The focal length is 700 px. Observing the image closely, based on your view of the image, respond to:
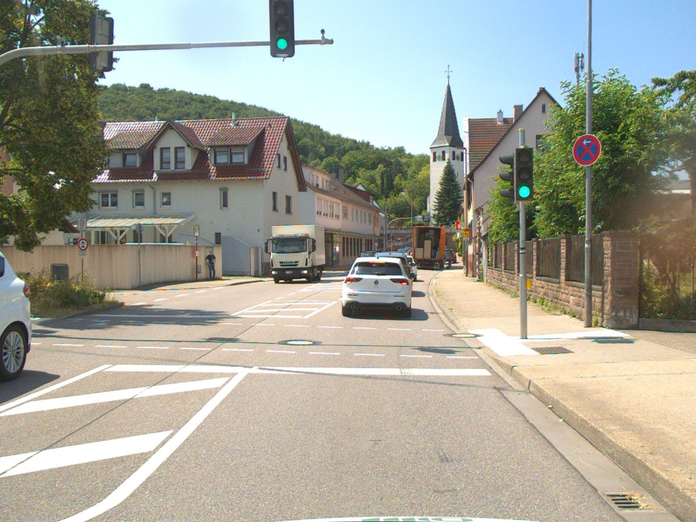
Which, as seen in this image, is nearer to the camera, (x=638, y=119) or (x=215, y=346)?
(x=215, y=346)

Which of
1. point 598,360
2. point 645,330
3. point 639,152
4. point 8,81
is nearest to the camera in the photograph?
point 598,360

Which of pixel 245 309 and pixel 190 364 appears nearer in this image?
pixel 190 364

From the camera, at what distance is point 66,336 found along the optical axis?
42.2 feet

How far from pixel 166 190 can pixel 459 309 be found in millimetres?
38347

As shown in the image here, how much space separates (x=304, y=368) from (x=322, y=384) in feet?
3.92

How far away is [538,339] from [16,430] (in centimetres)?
858

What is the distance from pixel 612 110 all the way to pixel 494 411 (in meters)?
9.94

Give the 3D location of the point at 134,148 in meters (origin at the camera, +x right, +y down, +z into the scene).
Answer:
(-16.02, -8.08, 53.42)

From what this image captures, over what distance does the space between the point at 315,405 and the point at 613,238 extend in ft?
26.9

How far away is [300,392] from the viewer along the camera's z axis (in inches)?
313

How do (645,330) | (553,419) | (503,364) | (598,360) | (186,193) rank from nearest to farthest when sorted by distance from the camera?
(553,419)
(598,360)
(503,364)
(645,330)
(186,193)

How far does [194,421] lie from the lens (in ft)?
21.5

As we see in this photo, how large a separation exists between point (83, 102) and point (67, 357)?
11.4 metres

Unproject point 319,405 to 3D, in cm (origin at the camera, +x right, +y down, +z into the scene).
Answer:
(-30, 141, 723)

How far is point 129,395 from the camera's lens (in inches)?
301

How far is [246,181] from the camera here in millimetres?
51758

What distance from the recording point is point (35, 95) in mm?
17343

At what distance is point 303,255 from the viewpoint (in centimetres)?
3841

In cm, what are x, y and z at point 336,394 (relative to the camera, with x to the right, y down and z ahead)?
(-13, 139, 769)

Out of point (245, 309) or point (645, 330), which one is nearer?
point (645, 330)

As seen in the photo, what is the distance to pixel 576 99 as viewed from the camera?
49.7 ft

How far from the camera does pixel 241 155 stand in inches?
2068
